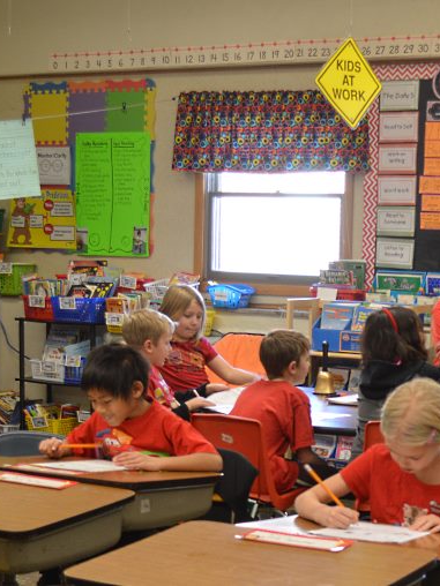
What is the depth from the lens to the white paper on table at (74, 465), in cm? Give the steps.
Opposite edges: (34, 466), (121, 466)
True size across the line of sight ≈ 25.8 cm
Size in pixels = 121 − 34 = 87 px
Focal length ≈ 1130 px
Distance = focal length × true size / size in pixels = 1130 × 25.8 / 87 = 335.1 cm
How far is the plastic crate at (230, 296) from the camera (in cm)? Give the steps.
Opposite edges: (206, 292), (255, 293)
True size across the line of sight ≈ 34.4 cm
Size in pixels = √((255 − 206)² + (293 − 292)²) = 49 px
Distance = focal length × true size / size in pixels = 1130 × 34.4 / 49 = 793.3 cm
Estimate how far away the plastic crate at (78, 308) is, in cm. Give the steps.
Opposite edges: (52, 309), (105, 311)
True size across the line of sight ≈ 37.0 cm
Size in pixels = √((105 − 52)² + (311 − 309)²) = 53 px
Distance = focal length × true size / size in pixels = 1130 × 37.0 / 53 = 788.9 cm
